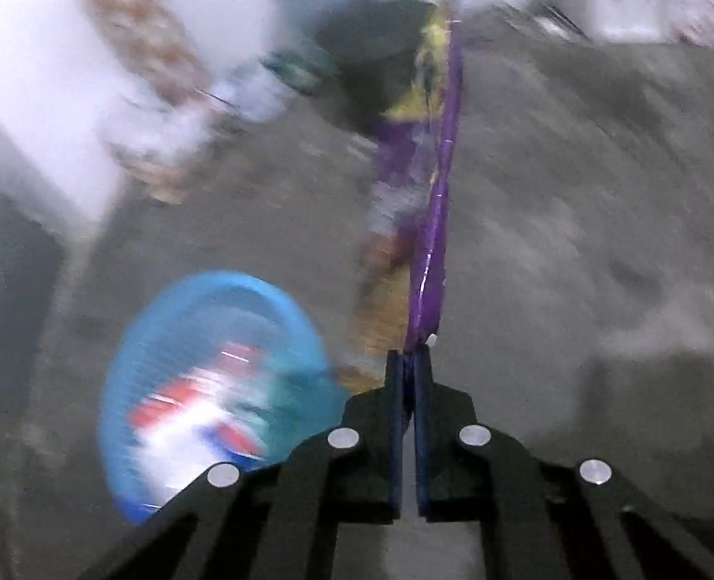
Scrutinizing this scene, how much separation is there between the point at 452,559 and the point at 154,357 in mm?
389

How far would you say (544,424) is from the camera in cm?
38.2

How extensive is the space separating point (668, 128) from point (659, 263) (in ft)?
1.023

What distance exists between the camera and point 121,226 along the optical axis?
96.7 cm

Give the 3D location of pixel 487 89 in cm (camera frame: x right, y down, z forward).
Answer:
(25.9, -40.8, 68.7)

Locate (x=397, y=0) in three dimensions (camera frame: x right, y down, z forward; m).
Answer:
(0.067, -0.593, 0.639)

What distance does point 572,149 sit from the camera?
1.781 feet

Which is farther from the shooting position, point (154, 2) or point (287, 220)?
point (154, 2)

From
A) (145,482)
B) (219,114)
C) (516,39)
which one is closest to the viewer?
(145,482)

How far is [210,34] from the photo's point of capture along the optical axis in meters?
1.022

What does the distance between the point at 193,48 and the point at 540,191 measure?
3.907 feet

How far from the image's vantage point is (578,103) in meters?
0.587

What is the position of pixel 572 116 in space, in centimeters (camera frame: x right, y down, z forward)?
(38.5, -31.4, 57.7)

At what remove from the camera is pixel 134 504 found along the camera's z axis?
26.5 centimetres

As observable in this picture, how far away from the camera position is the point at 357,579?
0.370 m

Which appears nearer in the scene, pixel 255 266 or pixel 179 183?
pixel 255 266

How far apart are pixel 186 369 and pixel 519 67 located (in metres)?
0.845

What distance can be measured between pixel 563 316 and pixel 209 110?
94.0 centimetres

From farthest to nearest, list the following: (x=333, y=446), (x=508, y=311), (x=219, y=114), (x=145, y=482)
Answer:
(x=219, y=114) → (x=508, y=311) → (x=145, y=482) → (x=333, y=446)

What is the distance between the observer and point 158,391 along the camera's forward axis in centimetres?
36.7

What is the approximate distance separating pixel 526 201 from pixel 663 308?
25.5 cm

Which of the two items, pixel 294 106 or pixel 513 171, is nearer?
pixel 513 171

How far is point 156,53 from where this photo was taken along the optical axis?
0.946 meters
